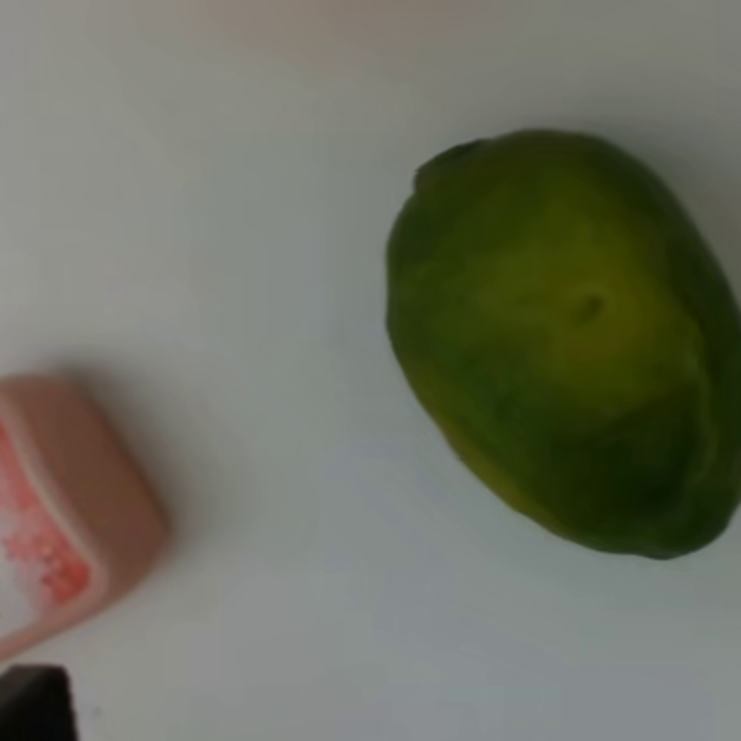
Is a green fruit visible? Yes
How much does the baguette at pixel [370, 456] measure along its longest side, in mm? I can't find the baguette in this picture.
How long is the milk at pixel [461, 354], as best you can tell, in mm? The camera can't see the milk from here.
